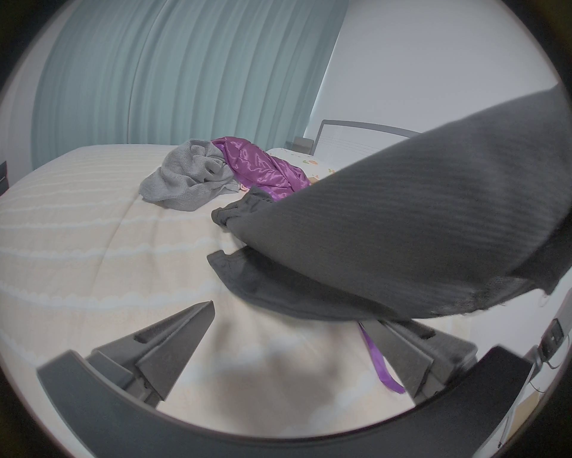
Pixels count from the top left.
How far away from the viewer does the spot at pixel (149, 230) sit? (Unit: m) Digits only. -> 0.186
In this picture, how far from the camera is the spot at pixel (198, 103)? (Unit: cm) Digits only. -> 96.3
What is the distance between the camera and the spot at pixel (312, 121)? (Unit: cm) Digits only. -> 135.8
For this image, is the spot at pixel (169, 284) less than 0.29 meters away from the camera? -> yes
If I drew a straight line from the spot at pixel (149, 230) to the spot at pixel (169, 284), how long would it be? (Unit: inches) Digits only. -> 4.3
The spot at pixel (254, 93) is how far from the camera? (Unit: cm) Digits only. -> 108.5
